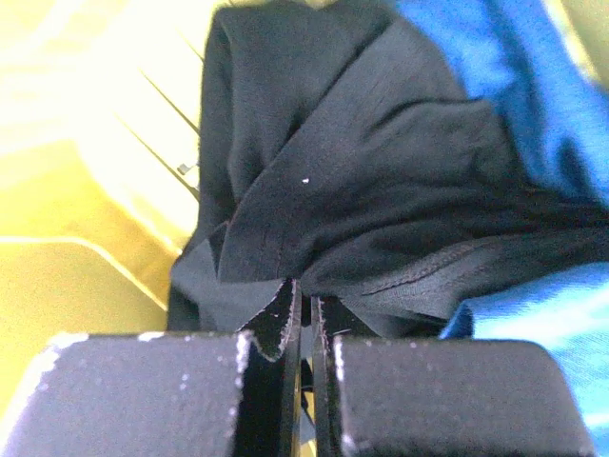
### Depth of the soft black cloth tee @ (362, 171) from the viewer? Tell me briefly.
It's about 19.9 centimeters away.

### Depth of the bright blue tee @ (514, 76) from the viewer? Tell me briefly.
The depth is 18.2 centimeters.

### please estimate depth for pixel (350, 99)
Tell me briefly.
Roughly 18.4 centimeters from the viewpoint.

### What distance is pixel (382, 220) from the camera at? Tell me briefly.
About 20.1 centimeters.

### Let me know whether pixel (24, 257) is farther from the camera than 7 centimeters.
yes

### how far apart the soft black cloth tee @ (362, 171) and pixel (482, 120)
Tell me briefly.
I get 7.0 centimeters.

### From the viewpoint of this shot, is pixel (298, 134) under 10 centimeters away?
no

### What's the distance from my viewpoint to pixel (340, 94)? Tell me briefly.
Looks like 18.3 centimeters.

